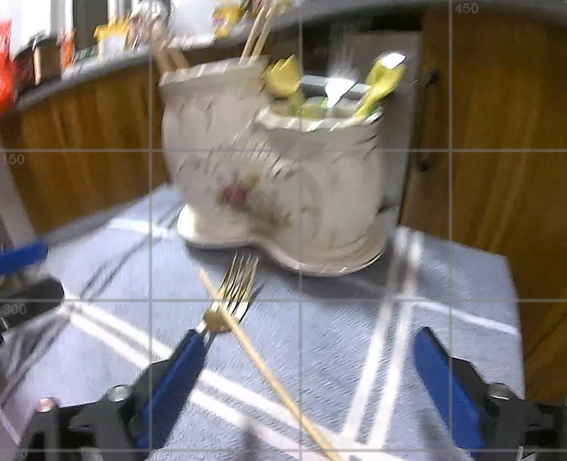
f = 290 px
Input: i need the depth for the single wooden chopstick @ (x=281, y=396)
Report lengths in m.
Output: 0.141
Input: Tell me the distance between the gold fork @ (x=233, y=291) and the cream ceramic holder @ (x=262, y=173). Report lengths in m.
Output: 0.088
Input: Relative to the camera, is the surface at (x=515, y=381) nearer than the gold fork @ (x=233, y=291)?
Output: Yes
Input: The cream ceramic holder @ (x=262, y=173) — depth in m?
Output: 0.178
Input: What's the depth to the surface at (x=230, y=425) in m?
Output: 0.127
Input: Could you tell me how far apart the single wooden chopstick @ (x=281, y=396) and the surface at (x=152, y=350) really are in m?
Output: 0.092
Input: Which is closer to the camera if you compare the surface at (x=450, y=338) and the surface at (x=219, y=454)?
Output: surface at (x=219, y=454)
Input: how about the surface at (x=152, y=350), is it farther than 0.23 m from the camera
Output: No
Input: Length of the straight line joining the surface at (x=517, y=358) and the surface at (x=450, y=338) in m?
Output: 0.055
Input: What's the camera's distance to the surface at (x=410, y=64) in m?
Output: 0.343
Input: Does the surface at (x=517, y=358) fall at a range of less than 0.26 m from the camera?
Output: Yes
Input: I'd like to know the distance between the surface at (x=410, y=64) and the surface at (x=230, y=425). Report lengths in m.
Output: 0.455
